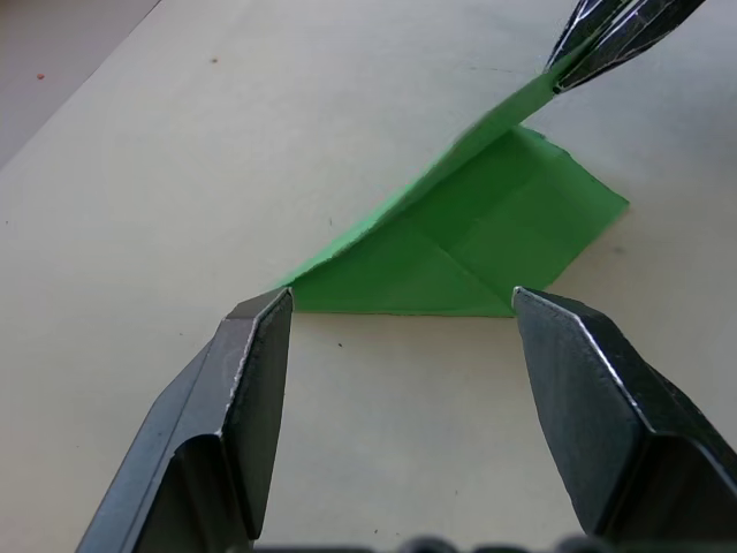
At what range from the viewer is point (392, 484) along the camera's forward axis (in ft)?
0.468

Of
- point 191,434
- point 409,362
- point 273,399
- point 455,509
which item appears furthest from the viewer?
point 409,362

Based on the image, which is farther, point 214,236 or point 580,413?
point 214,236

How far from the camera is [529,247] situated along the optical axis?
184 millimetres

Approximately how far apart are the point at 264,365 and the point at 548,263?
141 mm

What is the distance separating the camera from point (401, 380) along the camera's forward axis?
159 mm

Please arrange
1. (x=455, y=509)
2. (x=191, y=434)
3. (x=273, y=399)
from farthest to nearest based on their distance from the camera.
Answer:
(x=455, y=509)
(x=273, y=399)
(x=191, y=434)

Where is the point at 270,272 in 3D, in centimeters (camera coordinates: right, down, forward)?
(-3.9, -0.1, 18.1)

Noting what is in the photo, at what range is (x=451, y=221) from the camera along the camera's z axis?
0.189m

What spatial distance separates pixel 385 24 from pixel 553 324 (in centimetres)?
22.7

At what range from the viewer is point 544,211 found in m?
0.190

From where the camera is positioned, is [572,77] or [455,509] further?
[572,77]

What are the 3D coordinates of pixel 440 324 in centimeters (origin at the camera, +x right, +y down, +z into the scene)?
(2.7, 1.8, 16.9)

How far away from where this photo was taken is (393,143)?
20.9 cm

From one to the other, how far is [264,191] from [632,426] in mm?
174

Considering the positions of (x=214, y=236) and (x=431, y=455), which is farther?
(x=214, y=236)

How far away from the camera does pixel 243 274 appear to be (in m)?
0.182

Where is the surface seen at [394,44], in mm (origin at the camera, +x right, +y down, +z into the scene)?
(14, -124, 244)

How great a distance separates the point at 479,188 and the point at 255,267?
0.329ft

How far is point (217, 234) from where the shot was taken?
0.192 metres

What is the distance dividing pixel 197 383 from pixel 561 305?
0.062m

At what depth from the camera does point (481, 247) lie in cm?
18.4

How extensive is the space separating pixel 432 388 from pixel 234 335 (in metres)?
0.099
